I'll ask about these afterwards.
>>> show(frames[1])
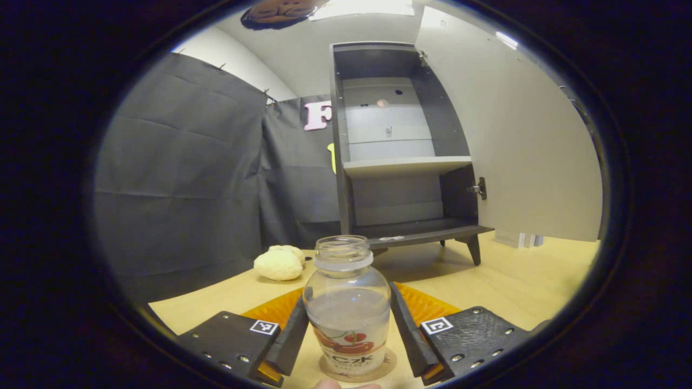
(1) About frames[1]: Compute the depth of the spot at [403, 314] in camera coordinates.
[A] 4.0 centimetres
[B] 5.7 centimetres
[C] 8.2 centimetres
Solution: [C] 8.2 centimetres
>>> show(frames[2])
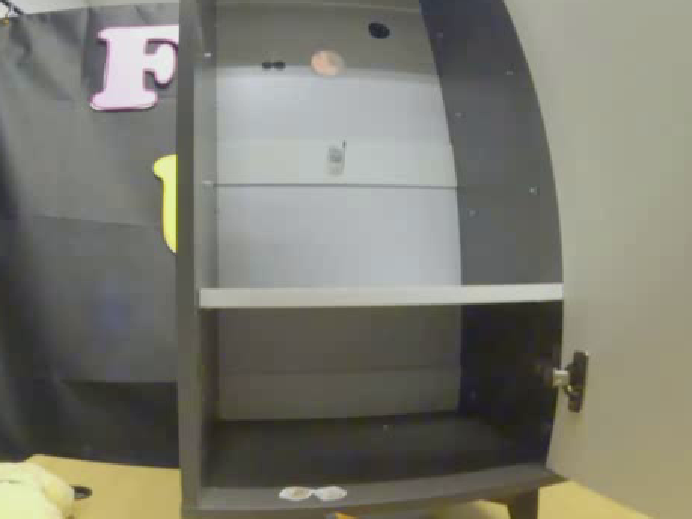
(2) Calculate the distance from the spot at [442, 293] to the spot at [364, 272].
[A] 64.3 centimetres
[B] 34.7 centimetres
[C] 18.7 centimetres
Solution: [C] 18.7 centimetres
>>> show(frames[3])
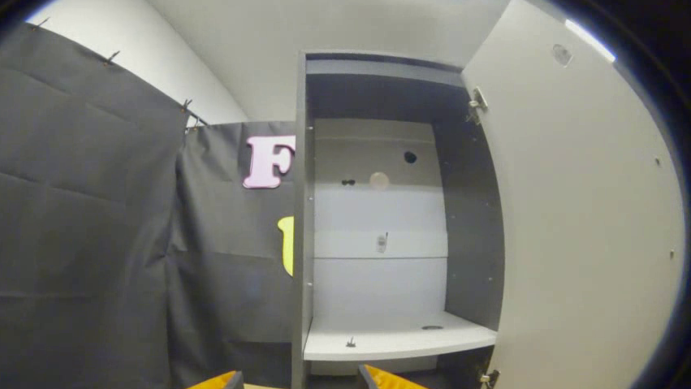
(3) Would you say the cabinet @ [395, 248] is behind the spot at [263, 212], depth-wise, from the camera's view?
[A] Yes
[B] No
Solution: [B] No
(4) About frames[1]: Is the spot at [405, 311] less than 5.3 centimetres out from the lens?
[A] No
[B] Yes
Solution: [A] No
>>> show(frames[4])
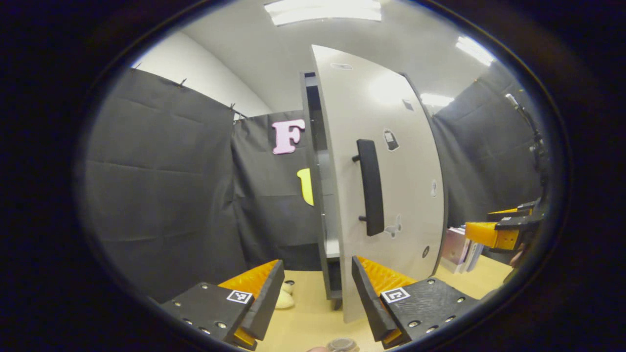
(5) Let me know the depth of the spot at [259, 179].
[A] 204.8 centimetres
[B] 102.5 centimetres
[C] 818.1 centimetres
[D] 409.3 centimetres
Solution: [B] 102.5 centimetres
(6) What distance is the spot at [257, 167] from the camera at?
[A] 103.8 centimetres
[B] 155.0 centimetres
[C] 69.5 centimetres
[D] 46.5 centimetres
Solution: [A] 103.8 centimetres
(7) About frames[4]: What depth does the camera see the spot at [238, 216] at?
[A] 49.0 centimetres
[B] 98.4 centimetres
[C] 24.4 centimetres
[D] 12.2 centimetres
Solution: [B] 98.4 centimetres
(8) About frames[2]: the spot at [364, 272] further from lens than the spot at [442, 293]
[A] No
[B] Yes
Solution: [B] Yes
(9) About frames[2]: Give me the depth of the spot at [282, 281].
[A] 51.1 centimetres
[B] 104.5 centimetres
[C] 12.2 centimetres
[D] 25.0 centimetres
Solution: [A] 51.1 centimetres
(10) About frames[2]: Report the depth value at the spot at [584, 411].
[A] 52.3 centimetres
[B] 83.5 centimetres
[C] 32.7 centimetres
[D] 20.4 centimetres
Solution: [C] 32.7 centimetres
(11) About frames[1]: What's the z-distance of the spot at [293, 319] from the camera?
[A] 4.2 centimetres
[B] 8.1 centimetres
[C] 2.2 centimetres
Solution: [B] 8.1 centimetres
